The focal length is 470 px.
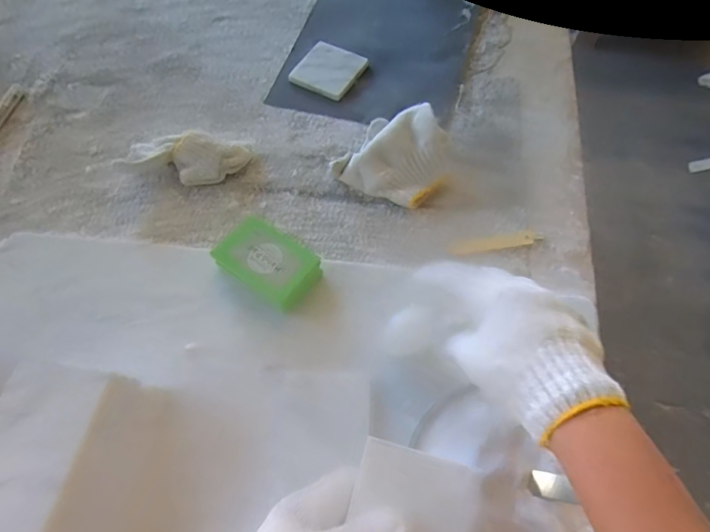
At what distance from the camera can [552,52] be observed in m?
0.62

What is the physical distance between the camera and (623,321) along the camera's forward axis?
1519 millimetres

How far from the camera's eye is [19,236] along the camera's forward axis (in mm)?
519

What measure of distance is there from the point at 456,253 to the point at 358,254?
0.336 feet

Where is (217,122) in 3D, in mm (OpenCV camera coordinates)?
(-172, -181, 593)

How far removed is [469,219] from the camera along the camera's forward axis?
0.51 m

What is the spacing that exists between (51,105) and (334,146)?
377 mm

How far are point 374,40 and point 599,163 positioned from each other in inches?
45.57

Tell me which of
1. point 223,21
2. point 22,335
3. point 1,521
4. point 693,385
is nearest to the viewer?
point 1,521

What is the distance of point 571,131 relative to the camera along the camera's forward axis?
0.56 meters

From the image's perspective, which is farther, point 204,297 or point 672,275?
point 672,275

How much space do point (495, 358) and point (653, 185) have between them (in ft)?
4.67

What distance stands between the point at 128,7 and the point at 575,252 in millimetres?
698

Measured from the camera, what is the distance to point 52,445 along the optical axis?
13.25 inches

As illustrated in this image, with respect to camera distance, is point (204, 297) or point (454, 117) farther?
point (454, 117)

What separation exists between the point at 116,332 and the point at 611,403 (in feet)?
1.37

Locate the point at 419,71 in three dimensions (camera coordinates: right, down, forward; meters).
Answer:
(0.082, -0.250, 0.606)

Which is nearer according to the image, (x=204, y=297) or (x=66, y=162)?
(x=204, y=297)

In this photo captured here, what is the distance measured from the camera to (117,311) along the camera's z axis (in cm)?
46.6

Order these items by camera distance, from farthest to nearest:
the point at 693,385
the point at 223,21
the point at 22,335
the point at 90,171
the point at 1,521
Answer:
the point at 693,385
the point at 223,21
the point at 90,171
the point at 22,335
the point at 1,521

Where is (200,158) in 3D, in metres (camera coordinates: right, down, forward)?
(-0.171, -0.119, 0.523)

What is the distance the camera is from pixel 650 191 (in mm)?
1429

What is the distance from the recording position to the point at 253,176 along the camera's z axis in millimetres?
548
